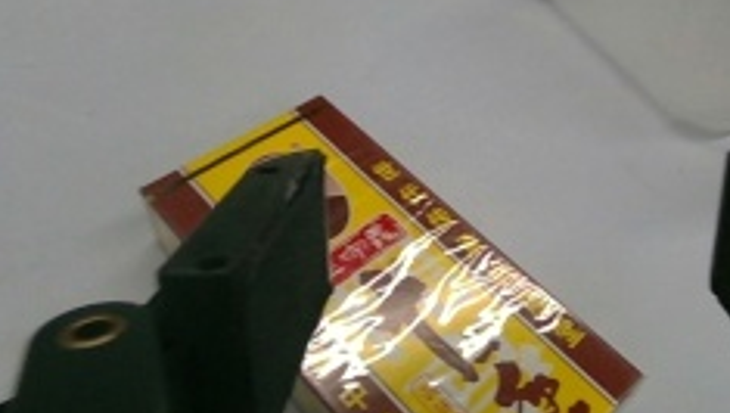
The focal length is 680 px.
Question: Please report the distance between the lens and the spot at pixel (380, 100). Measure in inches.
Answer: 9.4 inches or so.

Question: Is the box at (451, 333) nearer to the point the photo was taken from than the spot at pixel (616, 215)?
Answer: Yes

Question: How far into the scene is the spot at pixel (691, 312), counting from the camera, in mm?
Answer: Somewhere near 192 millimeters.

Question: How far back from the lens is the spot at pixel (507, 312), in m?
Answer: Roughly 0.164 meters.

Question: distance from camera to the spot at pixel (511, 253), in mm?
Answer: 203 millimeters or so.

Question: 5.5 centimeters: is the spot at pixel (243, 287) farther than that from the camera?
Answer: Yes

